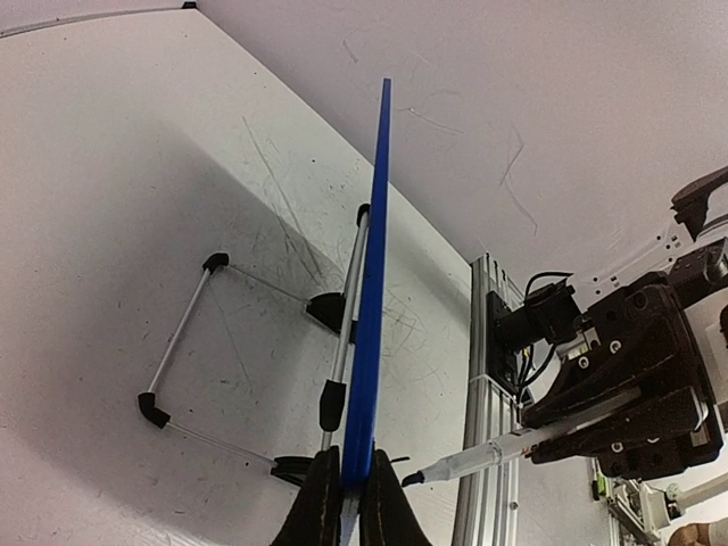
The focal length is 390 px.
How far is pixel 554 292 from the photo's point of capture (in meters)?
0.503

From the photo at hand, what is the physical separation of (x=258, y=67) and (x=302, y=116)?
0.397 feet

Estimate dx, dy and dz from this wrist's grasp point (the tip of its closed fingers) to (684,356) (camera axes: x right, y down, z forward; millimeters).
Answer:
(147, -12, 32)

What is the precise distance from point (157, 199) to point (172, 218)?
24 millimetres

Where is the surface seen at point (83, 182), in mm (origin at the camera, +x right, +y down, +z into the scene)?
(-222, -68, 260)

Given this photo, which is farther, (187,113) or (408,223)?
(408,223)

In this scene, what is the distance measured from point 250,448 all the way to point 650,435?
0.803ft

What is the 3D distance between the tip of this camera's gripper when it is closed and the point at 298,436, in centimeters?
21.0

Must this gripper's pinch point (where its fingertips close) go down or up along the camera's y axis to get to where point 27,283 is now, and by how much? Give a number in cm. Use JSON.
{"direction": "up", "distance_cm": 4.0}

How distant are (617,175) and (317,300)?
0.582 meters

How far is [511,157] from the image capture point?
61.1cm

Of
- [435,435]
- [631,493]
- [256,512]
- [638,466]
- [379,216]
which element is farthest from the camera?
[631,493]

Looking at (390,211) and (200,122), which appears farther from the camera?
(390,211)

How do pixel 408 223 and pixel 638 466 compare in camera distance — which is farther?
pixel 408 223

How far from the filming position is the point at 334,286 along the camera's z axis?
41.2 cm

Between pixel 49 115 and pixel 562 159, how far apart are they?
720 mm

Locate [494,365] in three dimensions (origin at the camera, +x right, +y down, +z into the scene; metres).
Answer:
(0.204, 0.145, 0.527)

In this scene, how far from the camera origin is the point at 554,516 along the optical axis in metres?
0.449

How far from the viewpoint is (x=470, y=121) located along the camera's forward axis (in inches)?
23.42

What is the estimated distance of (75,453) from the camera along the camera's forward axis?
0.548ft

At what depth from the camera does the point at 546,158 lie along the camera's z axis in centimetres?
59.6

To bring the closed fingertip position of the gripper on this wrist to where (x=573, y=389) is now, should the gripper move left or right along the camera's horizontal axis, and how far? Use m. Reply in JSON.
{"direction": "right", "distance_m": 0.083}

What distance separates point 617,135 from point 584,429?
0.622 meters

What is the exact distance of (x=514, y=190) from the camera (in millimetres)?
641

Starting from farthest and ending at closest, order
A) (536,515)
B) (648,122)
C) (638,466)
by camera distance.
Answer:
(648,122), (536,515), (638,466)

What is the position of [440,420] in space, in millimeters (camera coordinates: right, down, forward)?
(99, 175, 410)

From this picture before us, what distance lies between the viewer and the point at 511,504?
15.23 inches
